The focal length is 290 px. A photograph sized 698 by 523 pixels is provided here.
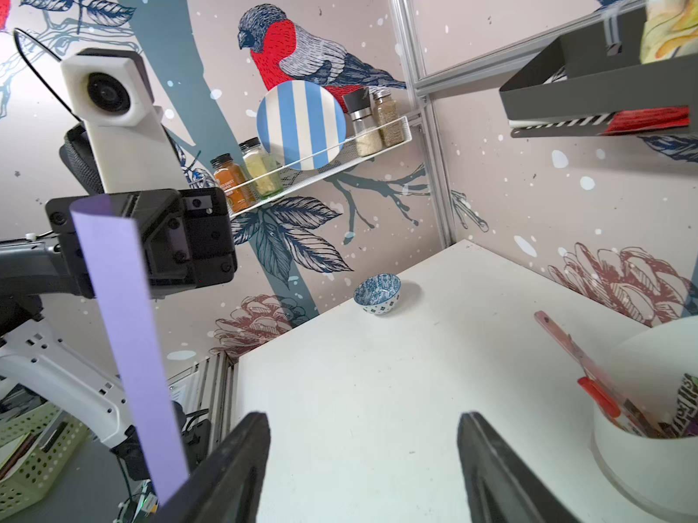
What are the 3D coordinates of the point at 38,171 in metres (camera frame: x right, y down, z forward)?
(-0.600, -0.163, 0.595)

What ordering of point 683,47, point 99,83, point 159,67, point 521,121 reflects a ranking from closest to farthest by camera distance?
point 99,83 → point 683,47 → point 521,121 → point 159,67

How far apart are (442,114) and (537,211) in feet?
1.089

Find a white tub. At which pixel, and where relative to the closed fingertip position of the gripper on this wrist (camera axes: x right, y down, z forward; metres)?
(685, 417), offset (0.342, 0.100, 0.193)

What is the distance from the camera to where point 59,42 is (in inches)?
21.72

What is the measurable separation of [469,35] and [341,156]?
0.340 metres

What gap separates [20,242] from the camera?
32.5 cm

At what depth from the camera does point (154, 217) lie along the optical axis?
17.5 centimetres

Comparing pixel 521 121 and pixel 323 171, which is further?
pixel 323 171

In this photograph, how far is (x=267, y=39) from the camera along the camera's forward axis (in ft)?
2.108

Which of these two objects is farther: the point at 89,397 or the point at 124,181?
the point at 89,397

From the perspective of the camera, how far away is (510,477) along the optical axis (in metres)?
0.067

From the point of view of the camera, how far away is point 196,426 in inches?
23.96

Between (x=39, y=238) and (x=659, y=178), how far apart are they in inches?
30.54

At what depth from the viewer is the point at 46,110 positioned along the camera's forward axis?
57.2 centimetres

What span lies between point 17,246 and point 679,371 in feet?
2.283

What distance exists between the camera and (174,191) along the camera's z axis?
0.199m

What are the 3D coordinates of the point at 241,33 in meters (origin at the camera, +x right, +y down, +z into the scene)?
(-0.225, -0.451, 0.627)

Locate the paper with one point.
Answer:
(127, 325)
